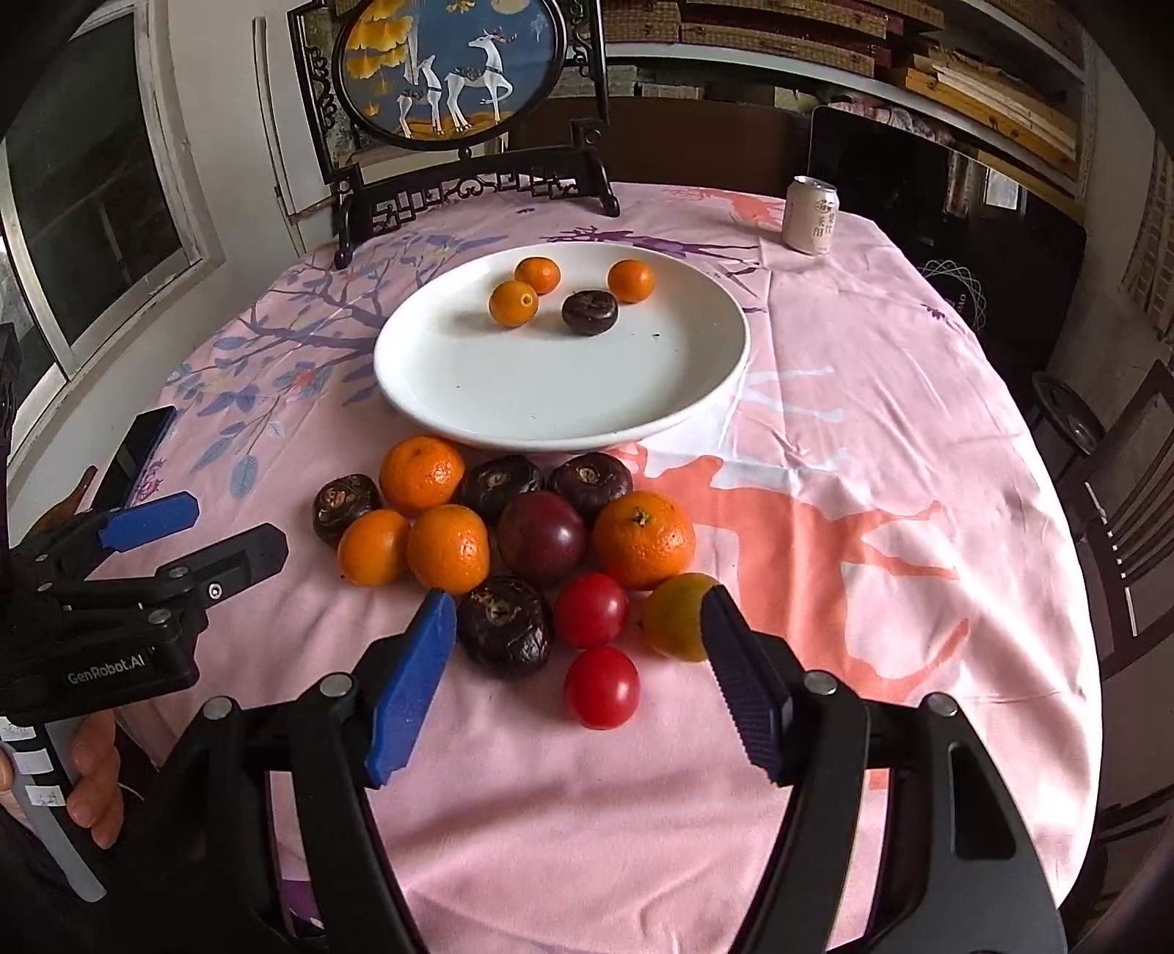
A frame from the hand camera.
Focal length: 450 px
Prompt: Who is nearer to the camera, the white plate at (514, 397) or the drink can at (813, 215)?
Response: Pretty sure it's the white plate.

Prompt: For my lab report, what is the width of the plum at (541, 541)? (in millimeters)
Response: I'd estimate 40mm.

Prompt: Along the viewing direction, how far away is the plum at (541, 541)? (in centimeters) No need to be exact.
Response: The depth is 18cm.

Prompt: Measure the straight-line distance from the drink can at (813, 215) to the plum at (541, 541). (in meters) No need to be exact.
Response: Roughly 0.48m in a straight line.

